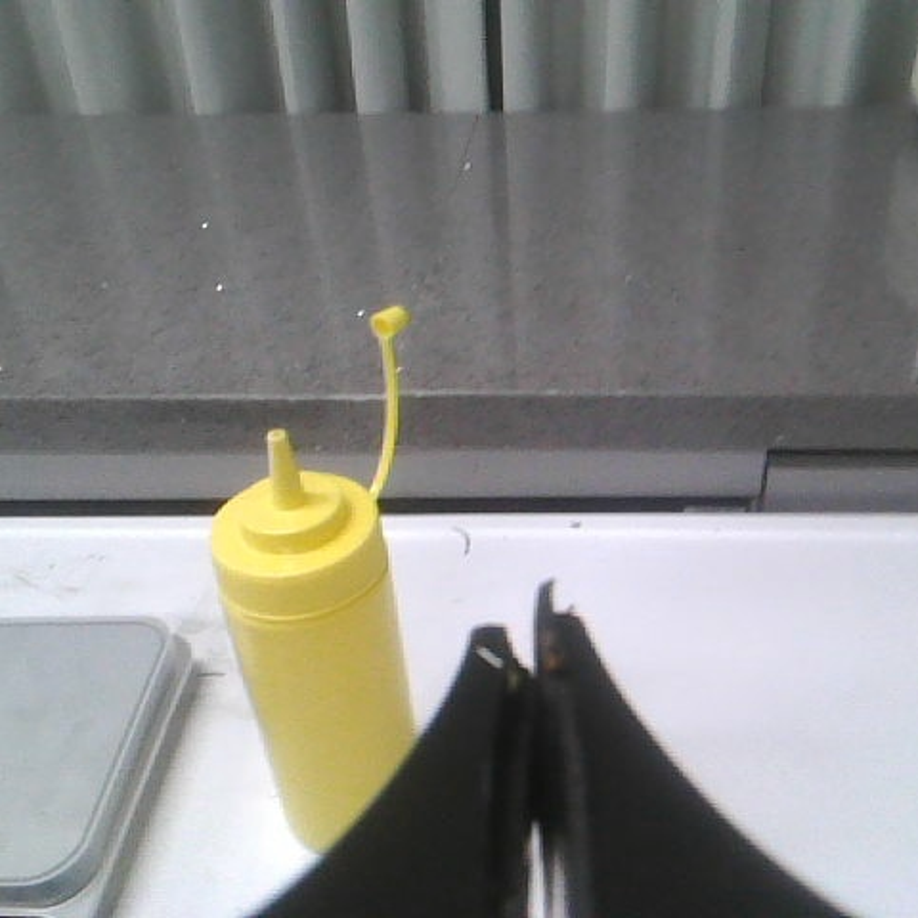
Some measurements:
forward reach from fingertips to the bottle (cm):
19.1
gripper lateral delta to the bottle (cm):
left: 7.8
